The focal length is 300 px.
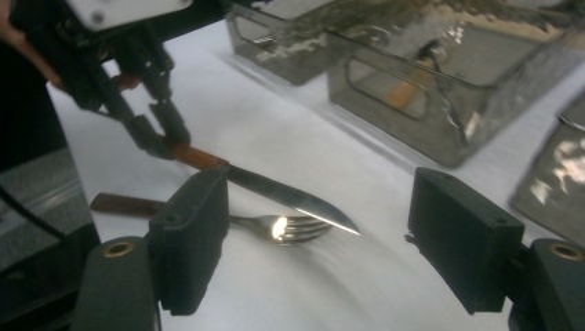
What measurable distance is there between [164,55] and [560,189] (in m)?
0.279

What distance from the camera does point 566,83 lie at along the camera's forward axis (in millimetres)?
298

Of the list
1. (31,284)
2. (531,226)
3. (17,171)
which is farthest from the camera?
(17,171)

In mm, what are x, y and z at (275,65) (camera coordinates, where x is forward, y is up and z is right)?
(361, 120, -20)

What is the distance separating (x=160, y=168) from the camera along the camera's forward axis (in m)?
0.280

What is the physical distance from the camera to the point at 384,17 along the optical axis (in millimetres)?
314

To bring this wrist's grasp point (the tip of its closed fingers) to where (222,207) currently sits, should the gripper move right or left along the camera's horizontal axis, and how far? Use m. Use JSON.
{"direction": "left", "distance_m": 0.030}

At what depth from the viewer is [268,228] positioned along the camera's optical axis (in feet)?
0.725

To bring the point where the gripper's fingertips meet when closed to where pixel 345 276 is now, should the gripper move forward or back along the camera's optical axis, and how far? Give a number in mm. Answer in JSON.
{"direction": "forward", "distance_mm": 77}

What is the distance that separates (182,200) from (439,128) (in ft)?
0.672

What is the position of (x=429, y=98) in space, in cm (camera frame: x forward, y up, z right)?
(21.5, 4.8, 9.9)

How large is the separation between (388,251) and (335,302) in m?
0.049

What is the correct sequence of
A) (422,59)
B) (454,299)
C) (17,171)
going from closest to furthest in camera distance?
(454,299) → (422,59) → (17,171)

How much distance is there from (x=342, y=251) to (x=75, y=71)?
0.208 metres

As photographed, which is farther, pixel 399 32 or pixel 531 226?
pixel 399 32

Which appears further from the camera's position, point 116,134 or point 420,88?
point 116,134

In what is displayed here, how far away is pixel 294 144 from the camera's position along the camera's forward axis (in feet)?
0.928

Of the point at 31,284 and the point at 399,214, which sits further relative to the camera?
the point at 31,284

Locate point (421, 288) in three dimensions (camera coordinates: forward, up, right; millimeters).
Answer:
(179, -74, 78)

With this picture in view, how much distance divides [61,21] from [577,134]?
29.0cm

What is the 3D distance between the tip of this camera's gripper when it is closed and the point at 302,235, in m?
0.110

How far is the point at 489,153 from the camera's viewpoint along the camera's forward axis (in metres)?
0.247

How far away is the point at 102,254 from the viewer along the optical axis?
0.205 feet

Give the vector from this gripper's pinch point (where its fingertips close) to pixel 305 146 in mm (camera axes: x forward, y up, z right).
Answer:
(166, 24, 4)

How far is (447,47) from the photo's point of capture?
37.1cm

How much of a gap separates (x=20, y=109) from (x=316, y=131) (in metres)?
1.408

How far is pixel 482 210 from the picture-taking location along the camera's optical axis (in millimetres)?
72
